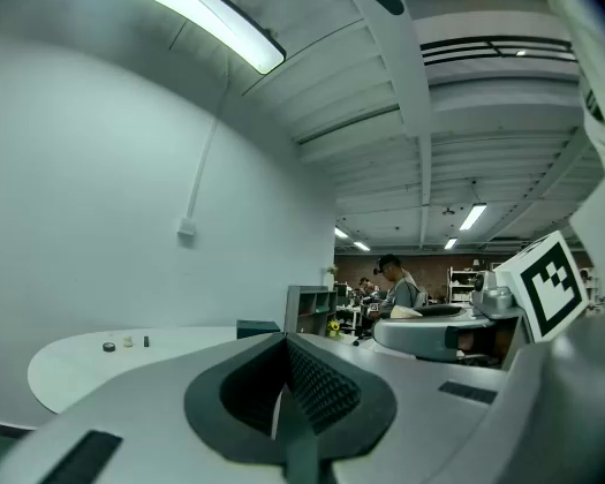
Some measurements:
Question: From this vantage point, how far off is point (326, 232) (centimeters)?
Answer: I'd estimate 232.8 cm.

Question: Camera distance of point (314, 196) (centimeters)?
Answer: Point (314, 196) sits about 210.4 cm away.

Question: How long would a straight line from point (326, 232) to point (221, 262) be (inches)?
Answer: The distance is about 60.8 in.

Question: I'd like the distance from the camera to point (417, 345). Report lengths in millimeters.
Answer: Point (417, 345) sits about 125 mm away.

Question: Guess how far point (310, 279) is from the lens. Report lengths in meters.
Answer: 1.944 m or so.

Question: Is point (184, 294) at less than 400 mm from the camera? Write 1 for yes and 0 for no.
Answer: 0

